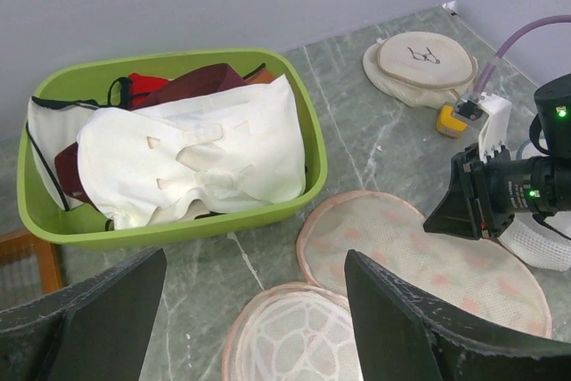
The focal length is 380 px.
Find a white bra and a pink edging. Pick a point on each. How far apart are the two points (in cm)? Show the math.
White bra: pixel (189, 157), depth: about 44.8 cm
Pink edging: pixel (346, 196), depth: about 52.5 cm
Gap across the image: about 20.6 cm
Depth gap = 52.5 - 44.8 = 7.7 cm
Total distance = sqrt(gap across the image^2 + depth gap^2) = sqrt(20.6^2 + 7.7^2) = 22.0 cm
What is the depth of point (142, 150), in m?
0.442
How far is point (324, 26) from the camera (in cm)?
67.6
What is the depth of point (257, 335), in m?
0.407
